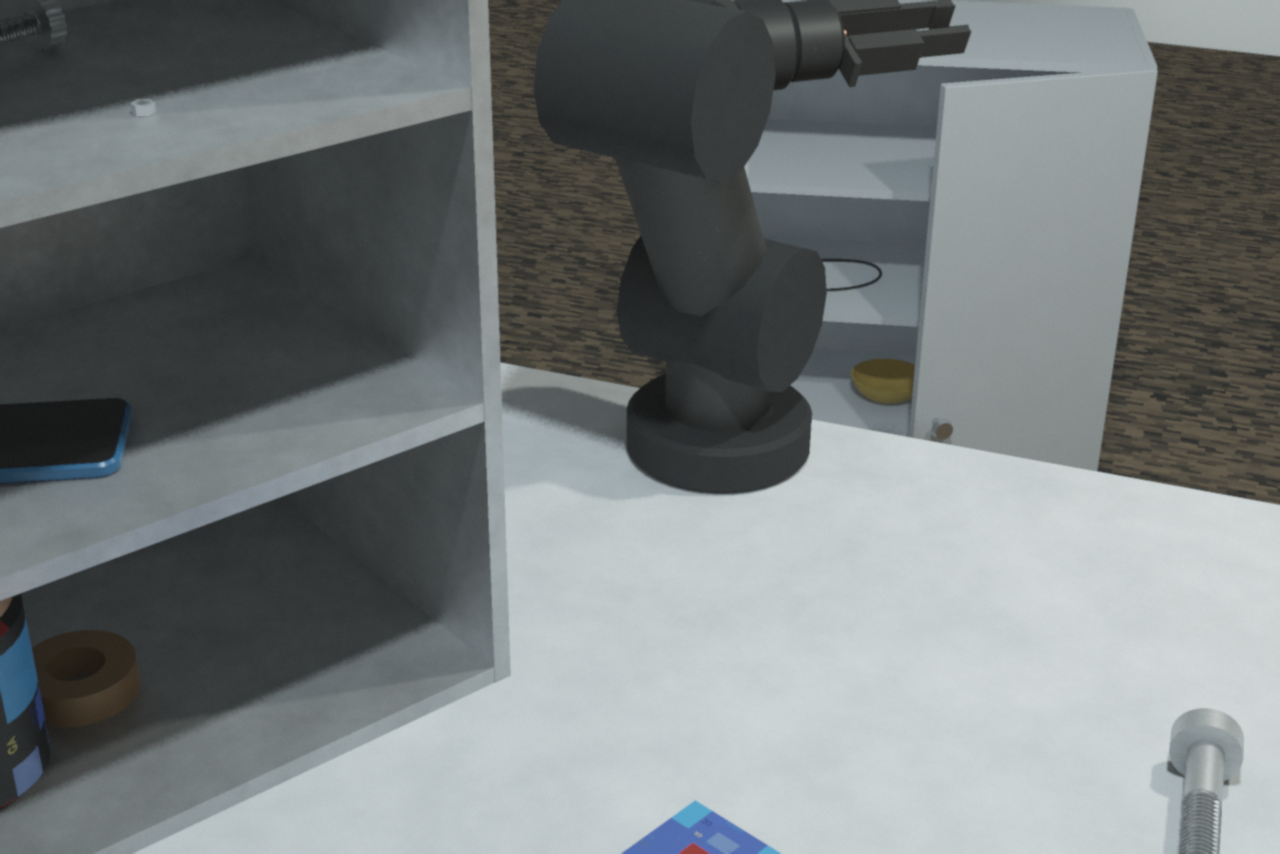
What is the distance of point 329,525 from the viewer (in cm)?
115.1

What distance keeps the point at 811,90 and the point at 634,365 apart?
102.2 centimetres

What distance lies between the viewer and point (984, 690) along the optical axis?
3.402 feet

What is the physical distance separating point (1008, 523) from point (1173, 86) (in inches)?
157.72

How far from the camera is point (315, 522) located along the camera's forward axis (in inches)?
45.91

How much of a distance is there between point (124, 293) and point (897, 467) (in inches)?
21.04

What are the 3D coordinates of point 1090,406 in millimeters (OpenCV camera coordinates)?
(588, -27, 2346)

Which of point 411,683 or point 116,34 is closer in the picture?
point 116,34

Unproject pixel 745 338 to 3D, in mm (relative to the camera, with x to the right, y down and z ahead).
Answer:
(68, -57, 1166)

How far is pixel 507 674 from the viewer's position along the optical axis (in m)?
1.043

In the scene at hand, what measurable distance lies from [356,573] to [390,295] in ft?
0.686

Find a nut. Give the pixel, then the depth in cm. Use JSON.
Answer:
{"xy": [143, 107], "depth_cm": 82.5}

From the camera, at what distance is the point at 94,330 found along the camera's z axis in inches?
40.30

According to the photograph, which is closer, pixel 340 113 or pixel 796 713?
pixel 340 113

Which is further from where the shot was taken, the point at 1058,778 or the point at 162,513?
the point at 1058,778

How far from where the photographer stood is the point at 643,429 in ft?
4.056

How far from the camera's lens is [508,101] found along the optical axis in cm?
473.7

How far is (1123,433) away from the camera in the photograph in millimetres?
3182
